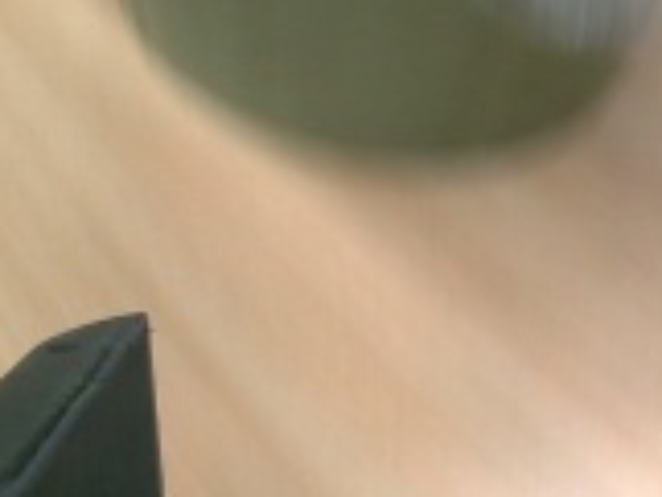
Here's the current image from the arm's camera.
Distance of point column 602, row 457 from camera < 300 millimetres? yes
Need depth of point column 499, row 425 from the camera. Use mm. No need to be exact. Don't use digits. two hundred one millimetres
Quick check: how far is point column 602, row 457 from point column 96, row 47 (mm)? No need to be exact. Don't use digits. one hundred seventy-five millimetres
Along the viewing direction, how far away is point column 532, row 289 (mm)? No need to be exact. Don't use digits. two hundred twenty-five millimetres
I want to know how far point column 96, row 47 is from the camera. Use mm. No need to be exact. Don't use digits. two hundred fifty-nine millimetres
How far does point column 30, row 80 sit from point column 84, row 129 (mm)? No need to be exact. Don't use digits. twenty-three millimetres
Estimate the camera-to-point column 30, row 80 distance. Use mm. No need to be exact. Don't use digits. two hundred forty-eight millimetres
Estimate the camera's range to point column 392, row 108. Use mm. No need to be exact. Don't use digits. two hundred thirty-one millimetres
